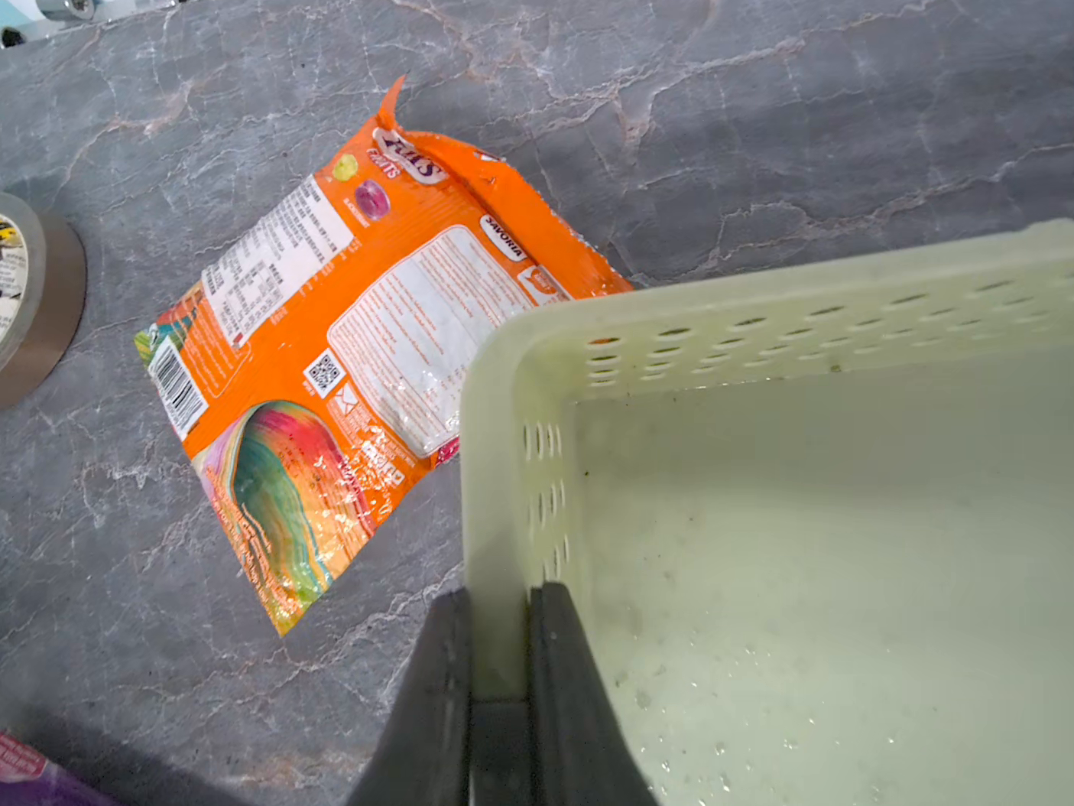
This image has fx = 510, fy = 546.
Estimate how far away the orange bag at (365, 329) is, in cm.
17.8
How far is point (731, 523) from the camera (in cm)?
16.1
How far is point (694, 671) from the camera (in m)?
0.155
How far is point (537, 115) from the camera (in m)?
0.218
